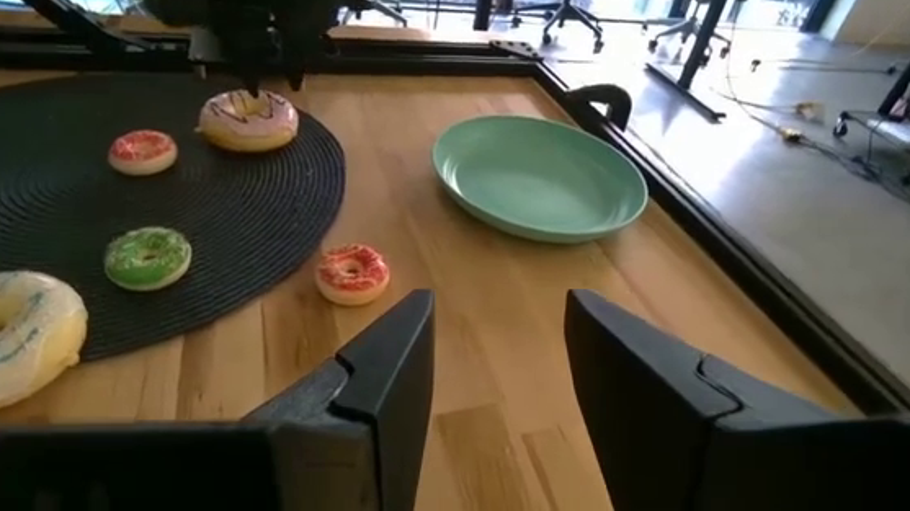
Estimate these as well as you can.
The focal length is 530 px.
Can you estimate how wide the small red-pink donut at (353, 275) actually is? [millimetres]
48 mm
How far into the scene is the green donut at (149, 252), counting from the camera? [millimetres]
334 mm
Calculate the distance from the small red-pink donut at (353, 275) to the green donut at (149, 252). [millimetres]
129 mm
